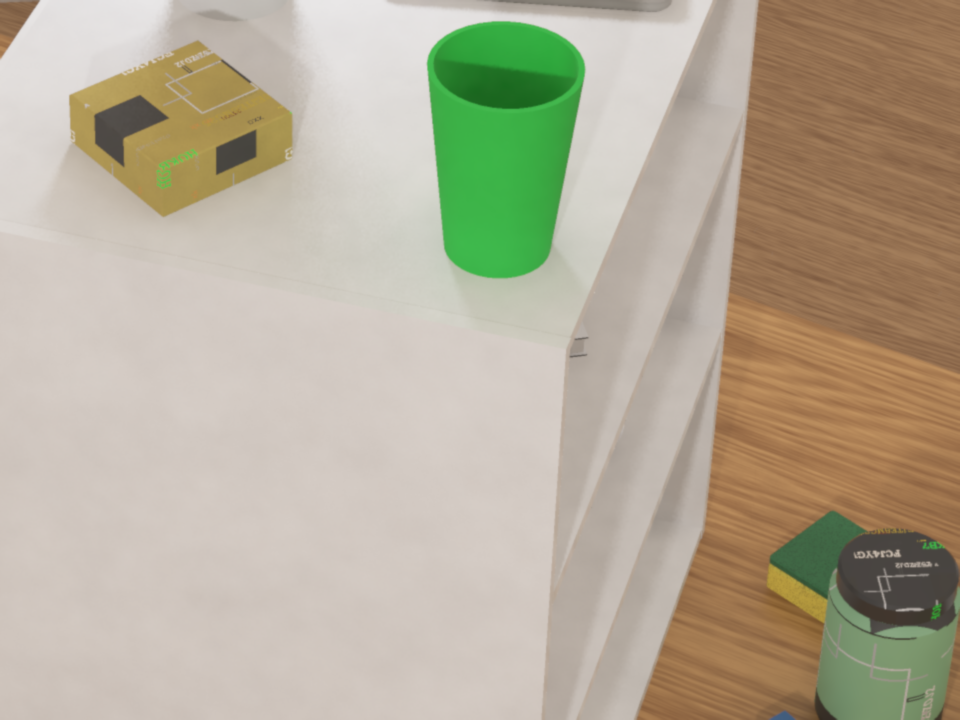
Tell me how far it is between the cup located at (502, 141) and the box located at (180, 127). ~0.6 ft
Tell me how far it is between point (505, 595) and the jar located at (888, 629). ~1.3 ft
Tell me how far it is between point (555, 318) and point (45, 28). ~1.1 ft
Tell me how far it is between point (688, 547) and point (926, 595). ~0.7 ft
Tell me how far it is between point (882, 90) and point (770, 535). ~5.5 ft
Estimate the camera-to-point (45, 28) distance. Approximately 6.1 ft.
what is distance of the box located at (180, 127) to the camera Roughly 5.7 ft from the viewpoint.
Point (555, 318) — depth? Roughly 5.6 ft from the viewpoint.
